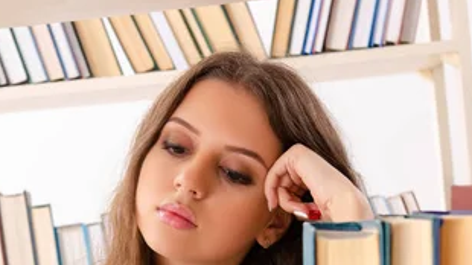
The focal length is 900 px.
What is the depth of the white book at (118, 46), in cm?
206.6
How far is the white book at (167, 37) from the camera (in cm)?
202.1
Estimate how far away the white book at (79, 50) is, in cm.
203.3
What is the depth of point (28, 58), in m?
2.023
